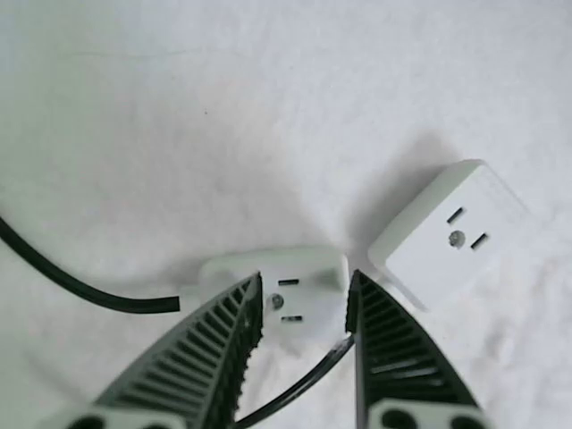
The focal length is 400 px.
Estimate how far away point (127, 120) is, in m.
0.136
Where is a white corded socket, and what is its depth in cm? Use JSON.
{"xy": [466, 218], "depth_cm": 12.8}
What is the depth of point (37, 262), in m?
0.137
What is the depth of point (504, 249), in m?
0.130
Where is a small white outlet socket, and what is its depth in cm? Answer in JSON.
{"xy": [305, 279], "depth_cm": 12.6}
